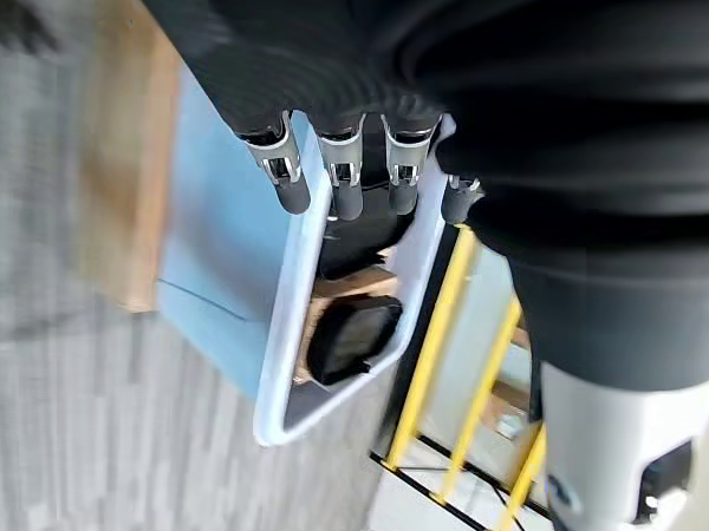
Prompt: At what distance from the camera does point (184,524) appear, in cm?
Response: 97.6 centimeters

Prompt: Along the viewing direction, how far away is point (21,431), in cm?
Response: 62.6 centimeters

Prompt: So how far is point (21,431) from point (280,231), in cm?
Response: 63.1 centimeters

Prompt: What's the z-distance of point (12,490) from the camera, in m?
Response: 0.634 meters

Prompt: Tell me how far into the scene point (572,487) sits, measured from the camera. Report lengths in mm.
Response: 65 millimeters

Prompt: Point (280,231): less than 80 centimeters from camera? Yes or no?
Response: Yes

